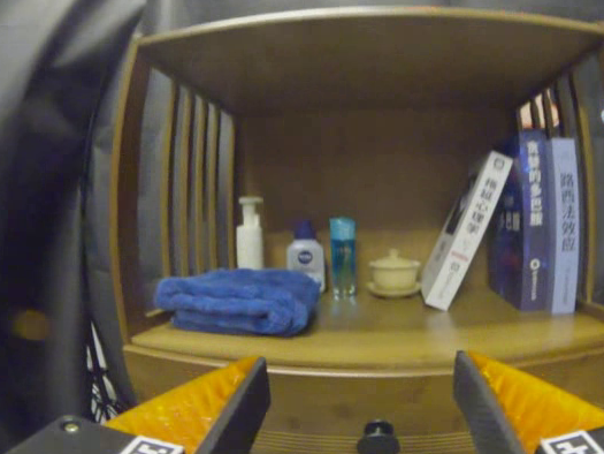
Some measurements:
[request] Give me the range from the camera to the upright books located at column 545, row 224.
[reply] 407 millimeters
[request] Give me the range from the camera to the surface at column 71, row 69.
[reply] 636 millimeters
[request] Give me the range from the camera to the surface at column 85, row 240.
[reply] 757 millimeters
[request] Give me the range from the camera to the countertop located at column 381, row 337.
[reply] 391 millimeters
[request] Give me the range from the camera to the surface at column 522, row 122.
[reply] 577 millimeters
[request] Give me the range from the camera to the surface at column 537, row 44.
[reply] 327 millimeters
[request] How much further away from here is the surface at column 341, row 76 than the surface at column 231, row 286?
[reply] 71 millimeters
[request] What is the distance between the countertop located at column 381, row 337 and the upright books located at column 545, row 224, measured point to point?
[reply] 265 millimeters
